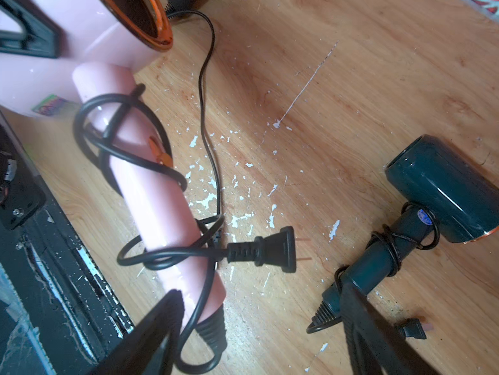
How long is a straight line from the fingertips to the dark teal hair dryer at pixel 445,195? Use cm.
26 cm.
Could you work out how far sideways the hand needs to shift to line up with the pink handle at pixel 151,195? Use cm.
Left 7 cm.
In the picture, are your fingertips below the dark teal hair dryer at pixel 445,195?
Yep.
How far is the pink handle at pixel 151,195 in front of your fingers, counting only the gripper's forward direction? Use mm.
50 mm.
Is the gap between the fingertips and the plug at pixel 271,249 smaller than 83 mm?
Yep.
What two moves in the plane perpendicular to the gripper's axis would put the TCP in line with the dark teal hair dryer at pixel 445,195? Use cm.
Right 21 cm, down 4 cm.
